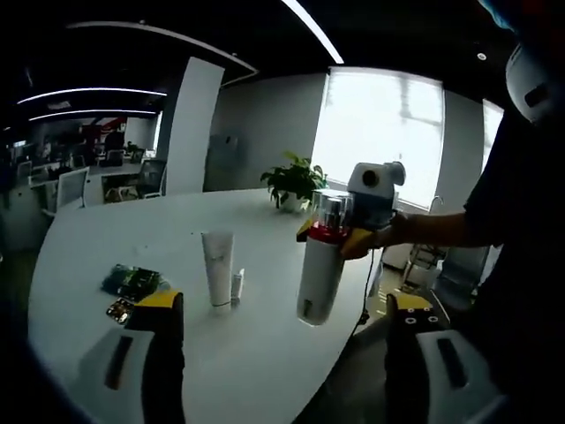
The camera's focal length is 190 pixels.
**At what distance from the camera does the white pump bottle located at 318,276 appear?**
The depth is 18.2cm.

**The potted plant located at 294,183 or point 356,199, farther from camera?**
It's the potted plant located at 294,183.

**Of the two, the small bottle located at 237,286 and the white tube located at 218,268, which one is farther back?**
It's the small bottle.

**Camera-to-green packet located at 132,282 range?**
Somewhere near 31.2cm.

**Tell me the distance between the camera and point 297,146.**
Depth: 271.5cm.

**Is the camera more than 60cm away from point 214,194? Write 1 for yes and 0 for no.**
1

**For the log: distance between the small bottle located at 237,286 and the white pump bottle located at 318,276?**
28.8cm or so.

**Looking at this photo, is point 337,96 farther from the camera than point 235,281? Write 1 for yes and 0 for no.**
1

